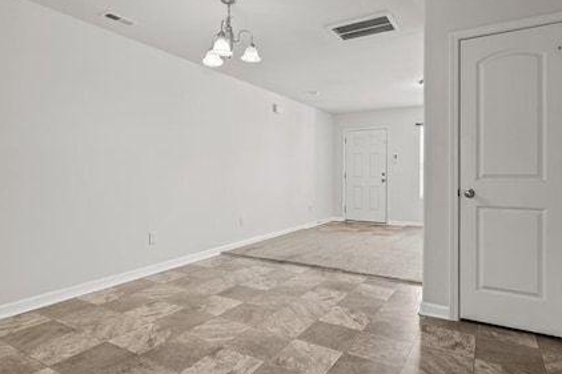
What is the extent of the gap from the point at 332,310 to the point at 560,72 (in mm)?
2300

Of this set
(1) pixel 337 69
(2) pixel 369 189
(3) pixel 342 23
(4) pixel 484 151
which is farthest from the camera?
(2) pixel 369 189

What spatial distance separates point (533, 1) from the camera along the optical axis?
246cm

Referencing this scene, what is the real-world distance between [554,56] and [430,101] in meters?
0.79

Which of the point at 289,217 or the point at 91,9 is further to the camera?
the point at 289,217

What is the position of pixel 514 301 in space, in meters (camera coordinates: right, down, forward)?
(1.60, 0.78, 2.58)

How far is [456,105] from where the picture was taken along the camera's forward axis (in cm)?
269

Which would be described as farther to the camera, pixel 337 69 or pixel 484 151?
pixel 337 69

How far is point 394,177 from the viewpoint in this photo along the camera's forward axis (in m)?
7.83

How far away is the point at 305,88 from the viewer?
5.88 meters

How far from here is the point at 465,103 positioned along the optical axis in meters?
2.67

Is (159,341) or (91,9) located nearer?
(159,341)

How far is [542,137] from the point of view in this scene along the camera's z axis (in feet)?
8.07

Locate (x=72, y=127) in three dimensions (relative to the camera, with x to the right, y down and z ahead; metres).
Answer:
(-1.86, -0.54, 3.21)

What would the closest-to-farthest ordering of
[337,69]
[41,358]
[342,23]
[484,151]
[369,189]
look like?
[41,358] < [484,151] < [342,23] < [337,69] < [369,189]

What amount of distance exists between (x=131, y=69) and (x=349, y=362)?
131 inches

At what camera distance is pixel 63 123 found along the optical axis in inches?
123

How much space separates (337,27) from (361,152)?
4925 millimetres

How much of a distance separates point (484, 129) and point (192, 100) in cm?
320

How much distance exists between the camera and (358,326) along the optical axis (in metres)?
2.64

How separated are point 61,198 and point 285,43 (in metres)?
2.66

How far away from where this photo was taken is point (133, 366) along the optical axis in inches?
82.4

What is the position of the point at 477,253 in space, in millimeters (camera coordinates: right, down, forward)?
(1413, 474, 2684)
